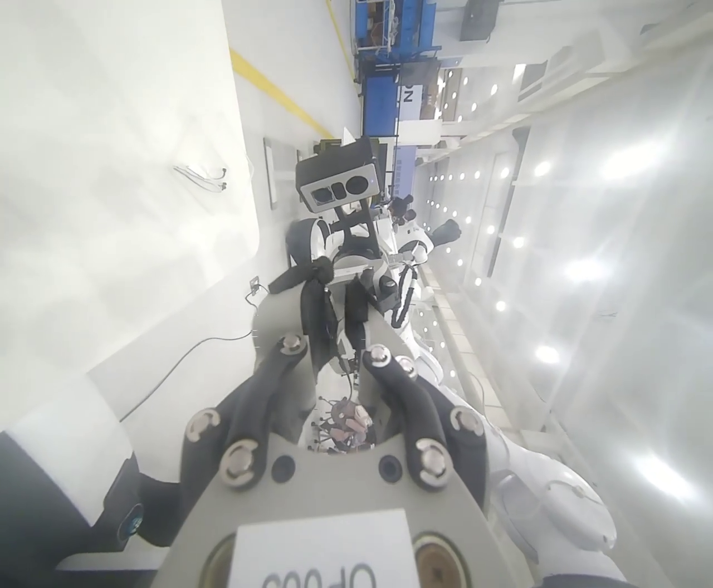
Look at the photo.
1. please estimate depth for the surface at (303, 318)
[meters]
0.11 meters.
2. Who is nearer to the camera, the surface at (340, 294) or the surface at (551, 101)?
The surface at (340, 294).
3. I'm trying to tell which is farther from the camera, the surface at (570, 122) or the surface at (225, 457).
The surface at (570, 122).
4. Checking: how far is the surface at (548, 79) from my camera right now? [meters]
4.22 meters.
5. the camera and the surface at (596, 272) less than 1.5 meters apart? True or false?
False.
